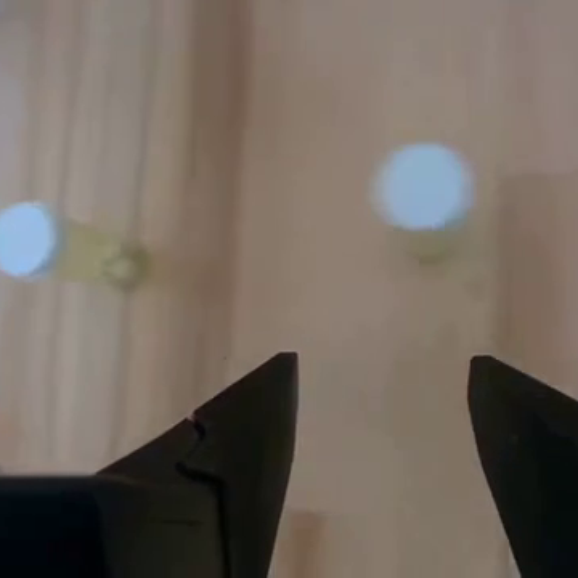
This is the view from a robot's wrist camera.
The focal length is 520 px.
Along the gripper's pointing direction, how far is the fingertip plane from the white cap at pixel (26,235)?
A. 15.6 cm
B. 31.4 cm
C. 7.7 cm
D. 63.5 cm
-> C.
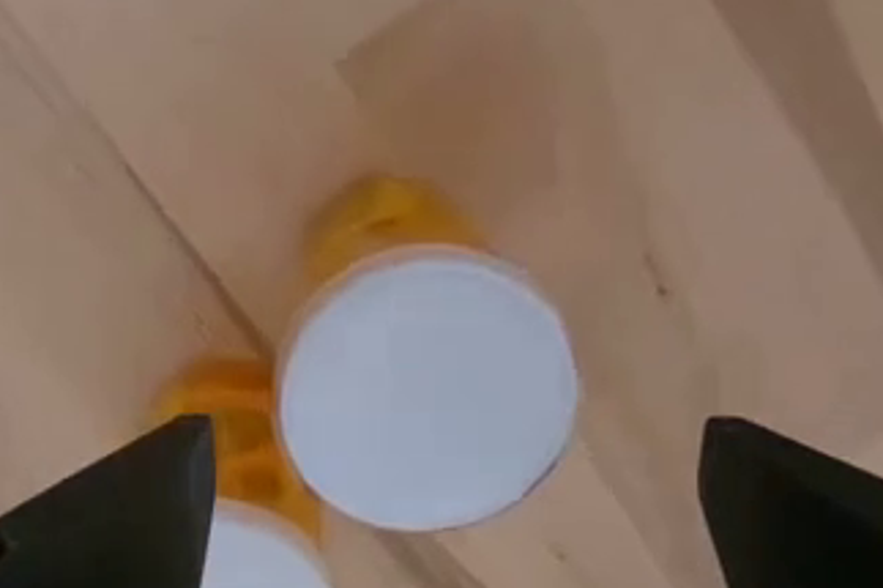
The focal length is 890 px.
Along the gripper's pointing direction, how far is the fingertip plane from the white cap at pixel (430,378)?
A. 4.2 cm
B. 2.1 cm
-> B.
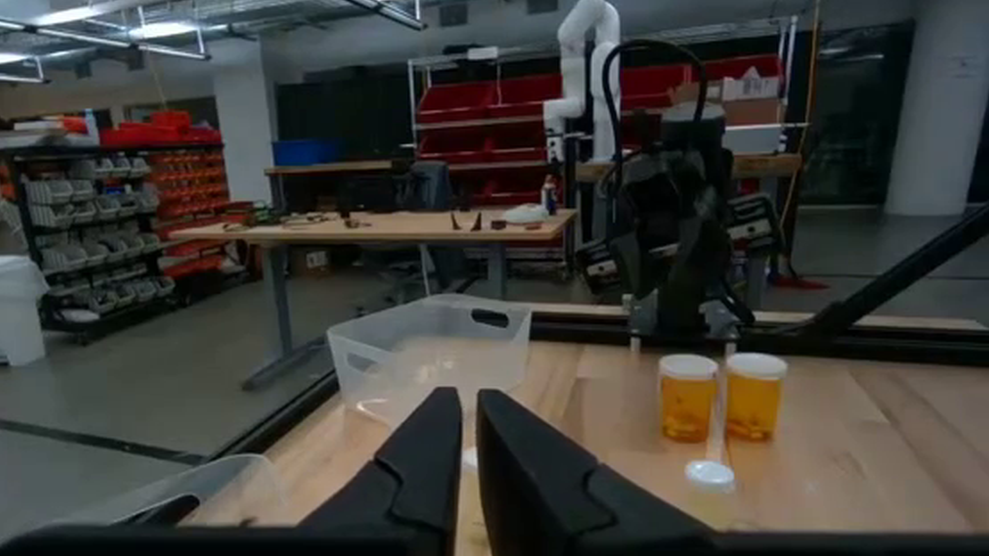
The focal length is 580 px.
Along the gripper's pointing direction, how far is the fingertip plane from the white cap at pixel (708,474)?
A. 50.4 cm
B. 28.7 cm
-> B.
